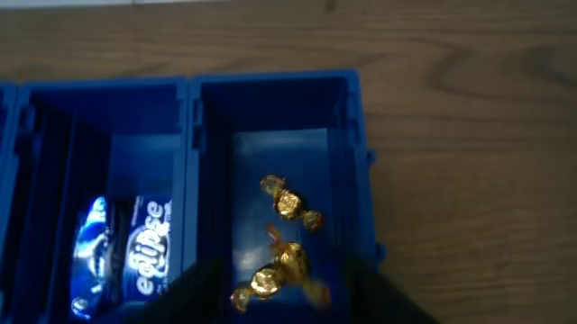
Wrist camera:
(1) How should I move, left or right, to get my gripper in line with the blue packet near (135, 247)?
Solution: Left.
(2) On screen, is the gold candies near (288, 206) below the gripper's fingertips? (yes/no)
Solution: No.
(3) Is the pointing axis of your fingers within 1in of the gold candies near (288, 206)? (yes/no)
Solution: No.
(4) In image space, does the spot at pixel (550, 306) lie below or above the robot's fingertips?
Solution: Below.
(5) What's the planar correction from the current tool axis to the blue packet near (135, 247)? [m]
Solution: 0.103m to the left, 0.069m down.
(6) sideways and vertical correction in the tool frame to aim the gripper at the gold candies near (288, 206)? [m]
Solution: 0.001m to the left, 0.058m down.
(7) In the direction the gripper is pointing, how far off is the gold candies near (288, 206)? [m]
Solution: 0.106m.
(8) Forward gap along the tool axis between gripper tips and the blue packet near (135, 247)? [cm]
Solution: 7.2cm.
